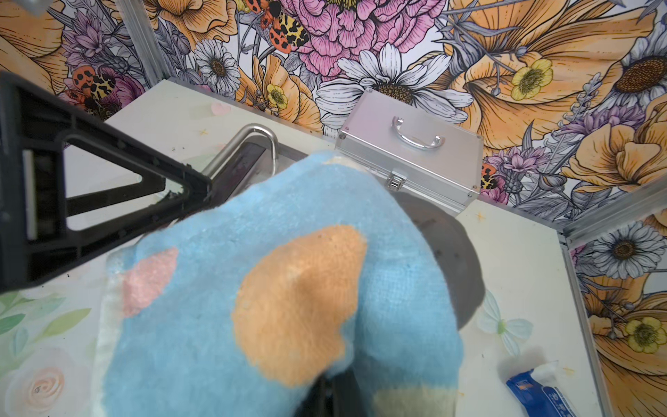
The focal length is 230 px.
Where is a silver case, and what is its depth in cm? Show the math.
Pixel: (438, 174)
Edge pixels: (345, 122), (479, 183)
Apparent span = √((479 - 345)² + (183 - 122)²) = 147 px
True span ≈ 25.2 cm
Distance = focal length × true span / apparent span = 230 × 25.2 / 147 = 39.4 cm
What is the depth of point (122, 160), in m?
0.111
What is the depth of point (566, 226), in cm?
62.0
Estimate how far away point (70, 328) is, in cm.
33.7
